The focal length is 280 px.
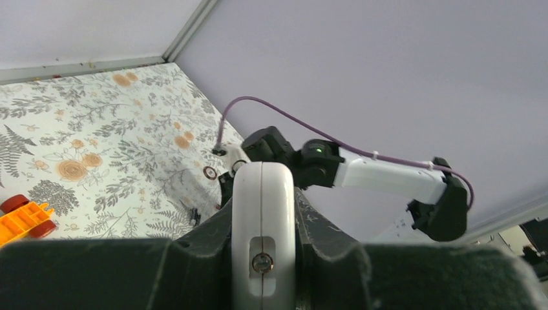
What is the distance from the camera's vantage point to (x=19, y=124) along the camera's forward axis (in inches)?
17.27

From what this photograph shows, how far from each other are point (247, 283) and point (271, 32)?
2.696 feet

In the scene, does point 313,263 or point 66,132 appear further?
point 66,132

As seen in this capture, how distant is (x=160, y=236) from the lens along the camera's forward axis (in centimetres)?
50.2

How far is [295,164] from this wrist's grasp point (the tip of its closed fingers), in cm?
33.8

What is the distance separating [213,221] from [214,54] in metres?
0.86

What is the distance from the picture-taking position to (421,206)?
1.688 ft

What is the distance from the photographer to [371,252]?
36 millimetres

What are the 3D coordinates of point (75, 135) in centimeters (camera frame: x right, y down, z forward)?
(-35.9, -4.0, 49.5)

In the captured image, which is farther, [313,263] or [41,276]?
[313,263]

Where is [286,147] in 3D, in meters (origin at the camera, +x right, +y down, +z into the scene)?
(0.020, -0.018, 0.492)

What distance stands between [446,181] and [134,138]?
60.5cm

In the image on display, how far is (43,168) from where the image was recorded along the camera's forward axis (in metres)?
0.43

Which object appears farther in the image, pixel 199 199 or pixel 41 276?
pixel 199 199

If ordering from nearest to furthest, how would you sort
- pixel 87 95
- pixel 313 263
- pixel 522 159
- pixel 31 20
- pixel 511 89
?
pixel 313 263 → pixel 31 20 → pixel 87 95 → pixel 511 89 → pixel 522 159

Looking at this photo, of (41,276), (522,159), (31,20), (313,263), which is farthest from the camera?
(522,159)

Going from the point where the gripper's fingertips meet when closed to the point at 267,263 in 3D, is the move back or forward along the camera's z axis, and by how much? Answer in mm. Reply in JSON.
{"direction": "back", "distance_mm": 77}

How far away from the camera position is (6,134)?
41.7 centimetres

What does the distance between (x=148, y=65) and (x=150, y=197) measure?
44.8cm

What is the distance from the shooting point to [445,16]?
2.182 feet

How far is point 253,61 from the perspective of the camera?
0.84 meters

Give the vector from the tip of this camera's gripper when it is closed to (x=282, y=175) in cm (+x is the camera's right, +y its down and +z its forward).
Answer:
(0.4, -1.4, -6.9)

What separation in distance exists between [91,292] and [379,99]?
83.5cm

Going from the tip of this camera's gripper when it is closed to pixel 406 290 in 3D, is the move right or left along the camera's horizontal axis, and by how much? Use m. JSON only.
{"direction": "right", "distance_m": 0.017}

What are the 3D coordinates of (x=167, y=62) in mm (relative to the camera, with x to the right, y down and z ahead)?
(-349, -308, 890)

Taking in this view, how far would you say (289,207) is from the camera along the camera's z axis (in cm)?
7.8

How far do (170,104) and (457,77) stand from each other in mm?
754
